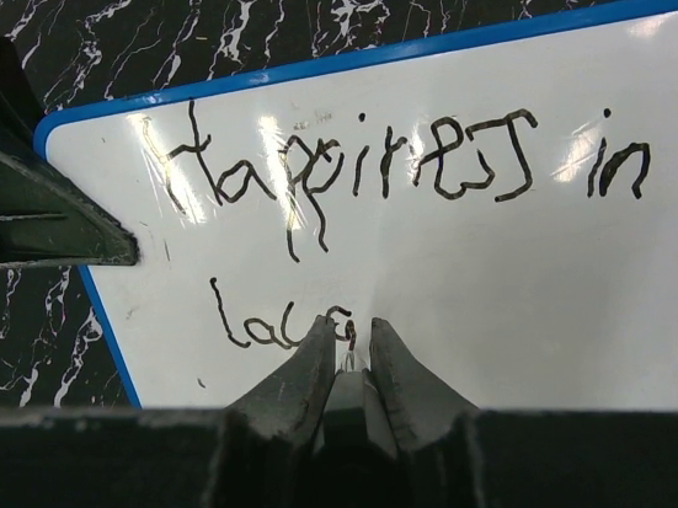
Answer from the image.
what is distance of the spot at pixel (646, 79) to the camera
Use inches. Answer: 5.9
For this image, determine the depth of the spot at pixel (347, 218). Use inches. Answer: 7.7
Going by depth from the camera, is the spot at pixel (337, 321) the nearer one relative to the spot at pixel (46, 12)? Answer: Yes
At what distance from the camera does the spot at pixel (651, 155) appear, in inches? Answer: 6.2
